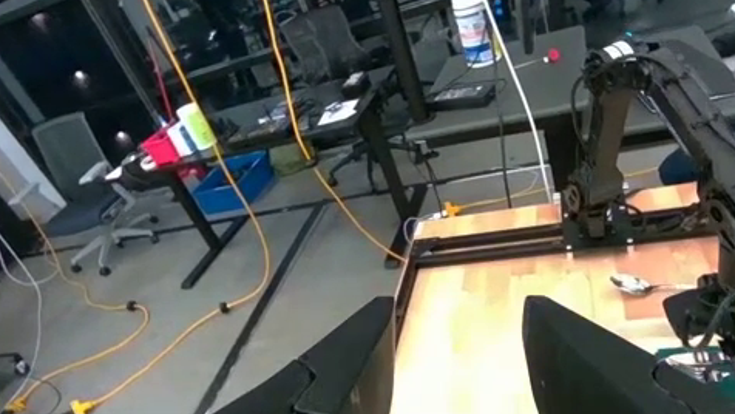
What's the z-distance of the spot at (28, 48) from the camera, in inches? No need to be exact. around 171 inches
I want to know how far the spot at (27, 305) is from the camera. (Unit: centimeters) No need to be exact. around 380 centimeters
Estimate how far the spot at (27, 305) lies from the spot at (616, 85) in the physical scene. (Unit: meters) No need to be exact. around 4.33 meters
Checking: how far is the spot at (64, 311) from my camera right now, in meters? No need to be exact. around 3.52 meters
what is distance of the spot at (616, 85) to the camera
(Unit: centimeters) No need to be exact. around 64 centimeters
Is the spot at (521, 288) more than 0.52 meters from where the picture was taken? yes
